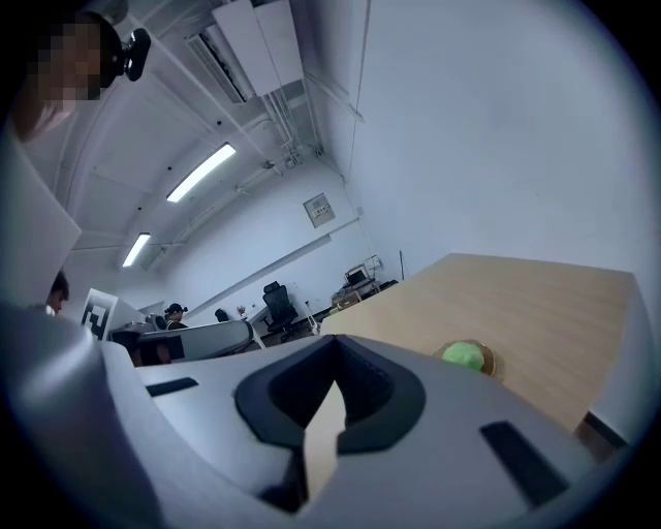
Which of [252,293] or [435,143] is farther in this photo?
[252,293]

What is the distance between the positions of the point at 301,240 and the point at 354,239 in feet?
3.552

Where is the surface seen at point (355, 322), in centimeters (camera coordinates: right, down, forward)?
(11.2, 31.0, 77.5)

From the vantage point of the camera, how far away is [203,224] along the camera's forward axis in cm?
319.5

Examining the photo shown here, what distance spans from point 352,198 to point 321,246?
1125mm

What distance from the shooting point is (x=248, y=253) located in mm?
3187

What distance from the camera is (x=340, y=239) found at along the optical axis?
3078 mm

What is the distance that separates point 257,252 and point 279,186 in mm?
1497

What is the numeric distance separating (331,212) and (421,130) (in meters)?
2.461

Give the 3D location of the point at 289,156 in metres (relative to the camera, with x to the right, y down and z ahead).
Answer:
(-0.862, -2.070, 2.613)

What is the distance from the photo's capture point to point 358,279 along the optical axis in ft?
9.307

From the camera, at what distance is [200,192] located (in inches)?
94.10

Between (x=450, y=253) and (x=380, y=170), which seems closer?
(x=450, y=253)

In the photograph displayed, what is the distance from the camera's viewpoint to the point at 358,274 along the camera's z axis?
9.334ft

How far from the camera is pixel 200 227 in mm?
3208

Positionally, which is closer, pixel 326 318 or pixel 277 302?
pixel 326 318

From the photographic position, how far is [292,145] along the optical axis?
2.379 meters

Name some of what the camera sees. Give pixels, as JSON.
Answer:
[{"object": "vegetable", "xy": [461, 355]}]
